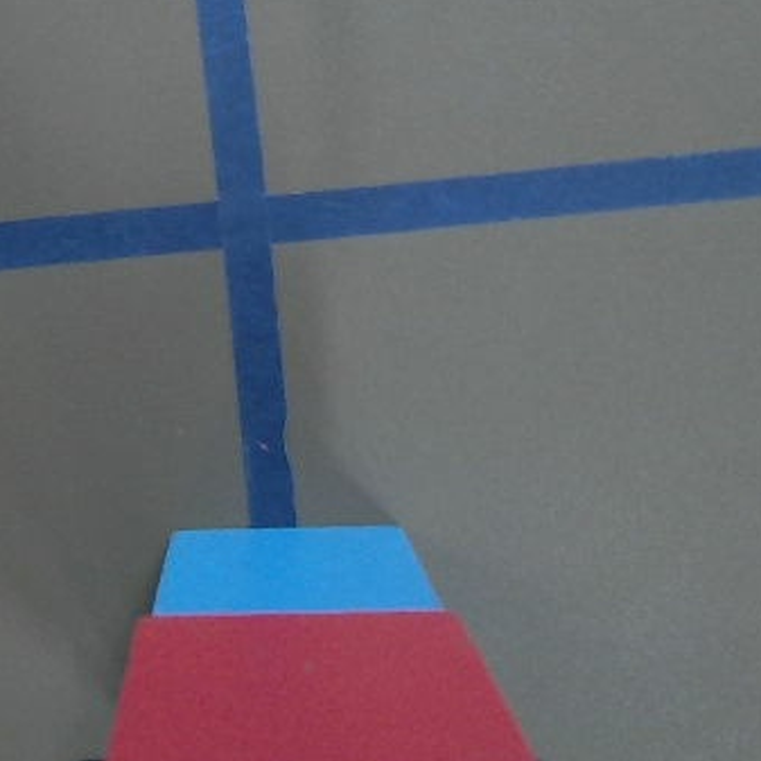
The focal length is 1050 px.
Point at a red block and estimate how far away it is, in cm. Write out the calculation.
Position in the image: (319, 694)
Edge pixels: (123, 696), (502, 696)
Size in the image = 502 − 123 = 379 px
Actual size ≈ 5.1 cm
Depth = focal length × actual size ÷ size in the image = 1050 × 5.1 ÷ 379 = 14.1 cm
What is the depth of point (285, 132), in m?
0.219
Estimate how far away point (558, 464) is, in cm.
22.0
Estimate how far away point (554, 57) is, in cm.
21.8
